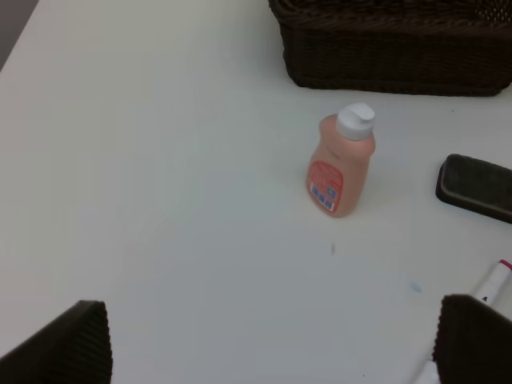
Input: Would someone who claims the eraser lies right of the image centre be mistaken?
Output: no
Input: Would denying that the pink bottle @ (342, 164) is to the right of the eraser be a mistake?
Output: no
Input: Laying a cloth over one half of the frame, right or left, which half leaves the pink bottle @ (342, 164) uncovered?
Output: left
